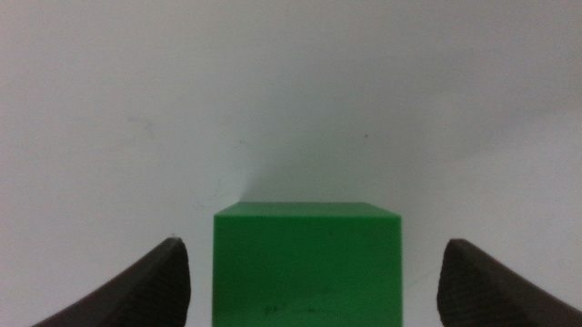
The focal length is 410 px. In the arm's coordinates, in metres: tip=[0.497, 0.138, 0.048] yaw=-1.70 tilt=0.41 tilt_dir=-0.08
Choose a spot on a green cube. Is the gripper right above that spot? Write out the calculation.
Green cube: pixel (307, 255)
Going straight down, the gripper lands at: (314, 272)
Gap right in the picture ≈ -0.002 m
Gap up in the picture ≈ 0.005 m
Picture right, in the arm's axes = (cos(yaw), sin(yaw)) = (cos(-1.70), sin(-1.70)) = (-0.129, -0.992)
Picture up, in the arm's axes = (-sin(yaw), cos(yaw)) = (0.992, -0.129)
Move = gap right * picture right + gap up * picture up = -0.002 * (-0.129, -0.992) + 0.005 * (0.992, -0.129) = (0.005, 0.001) m
New position = tip + move = (0.497, 0.138) + (0.005, 0.001) = (0.502, 0.139) m
Length of the move = sqrt(0.005^2 + 0.001^2) = 0.005 m
Lined up (within 0.02 m)? 0.005 < 0.02, so yes
